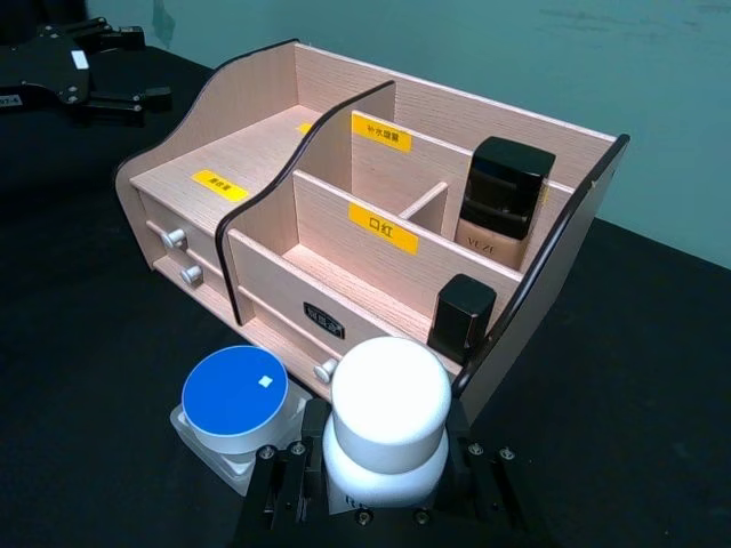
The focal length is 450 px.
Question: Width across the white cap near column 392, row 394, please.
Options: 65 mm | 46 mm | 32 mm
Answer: 32 mm

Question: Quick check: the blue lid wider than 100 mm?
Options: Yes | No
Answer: No

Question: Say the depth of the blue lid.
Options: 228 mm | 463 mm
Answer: 228 mm

